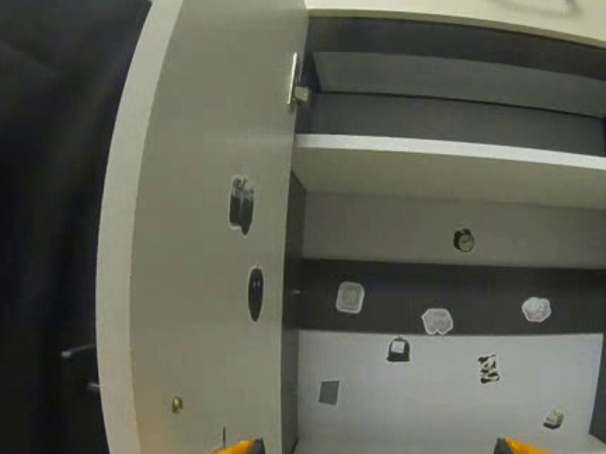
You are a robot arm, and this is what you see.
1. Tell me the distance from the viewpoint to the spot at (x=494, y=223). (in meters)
The spot at (x=494, y=223) sits about 0.599m away.
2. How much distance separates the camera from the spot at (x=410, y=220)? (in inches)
It's roughly 24.4in from the lens.
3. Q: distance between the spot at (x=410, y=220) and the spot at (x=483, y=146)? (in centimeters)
~24.2cm
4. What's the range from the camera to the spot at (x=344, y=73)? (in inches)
22.5in or so.
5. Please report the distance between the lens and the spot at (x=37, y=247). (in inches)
Depth: 27.3in.
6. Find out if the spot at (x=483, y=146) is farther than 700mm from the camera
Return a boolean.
false
